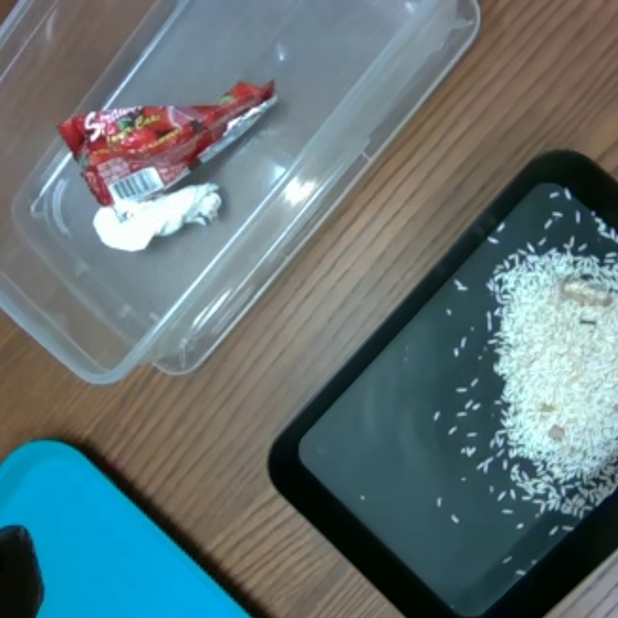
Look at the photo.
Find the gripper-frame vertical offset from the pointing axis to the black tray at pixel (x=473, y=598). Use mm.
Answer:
255 mm down
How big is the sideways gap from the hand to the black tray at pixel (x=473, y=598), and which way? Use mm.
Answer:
96 mm right
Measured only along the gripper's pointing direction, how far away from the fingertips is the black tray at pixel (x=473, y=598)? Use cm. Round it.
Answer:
23 cm
